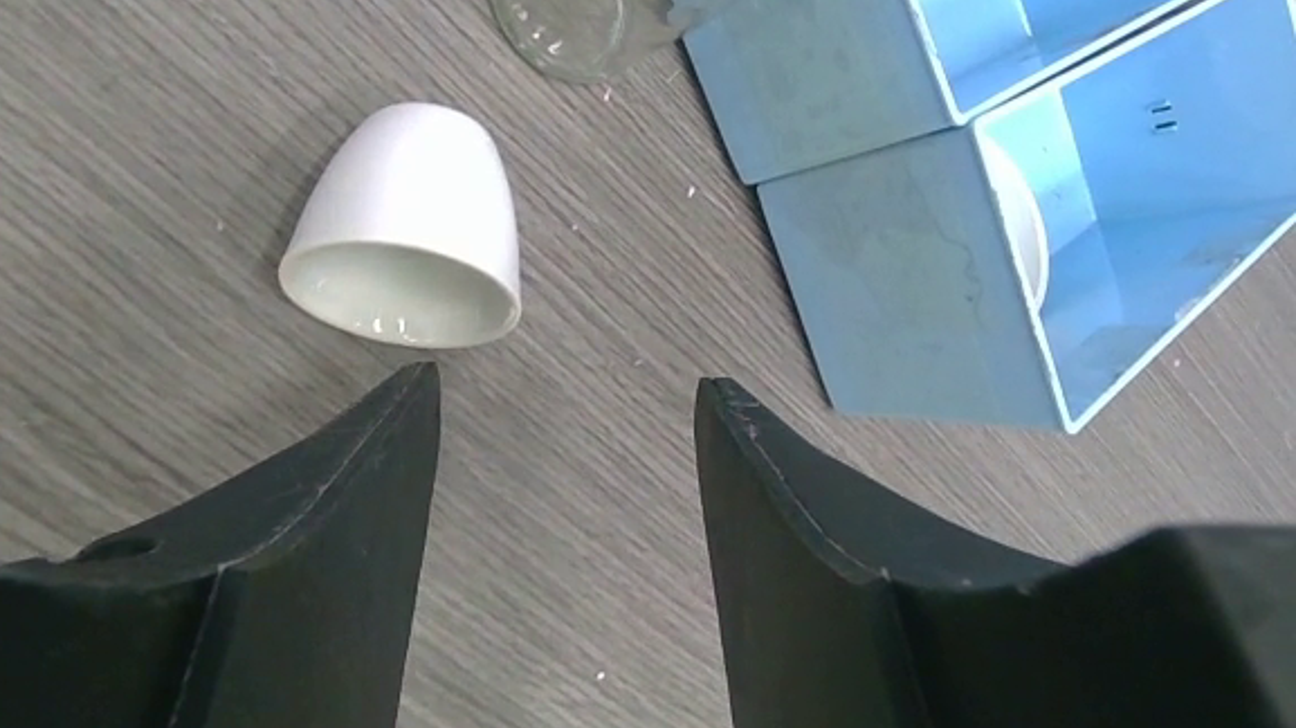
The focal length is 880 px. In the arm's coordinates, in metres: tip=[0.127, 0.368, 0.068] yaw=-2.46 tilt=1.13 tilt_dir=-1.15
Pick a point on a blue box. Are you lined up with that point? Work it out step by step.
Blue box: at (1153, 153)
Going straight down, the gripper lands at: (452, 417)
Error right in the picture ≈ 0.246 m
Error up in the picture ≈ 0.097 m
Picture right, in the arm's axes = (cos(yaw), sin(yaw)) = (cos(-2.46), sin(-2.46)) = (-0.777, -0.630)
Picture up, in the arm's axes = (-sin(yaw), cos(yaw)) = (0.630, -0.777)
Move = error right × picture right + error up × picture up = 0.246 × (-0.777, -0.630) + 0.097 × (0.630, -0.777) = (-0.130, -0.230) m
New position = tip + move = (0.127, 0.368) + (-0.130, -0.230) = (-0.003, 0.138) m
Distance to move = √((-0.130)² + (-0.230)²) = 0.264 m
Lined up (within 0.02 m)? 0.264 ≥ 0.02, so no
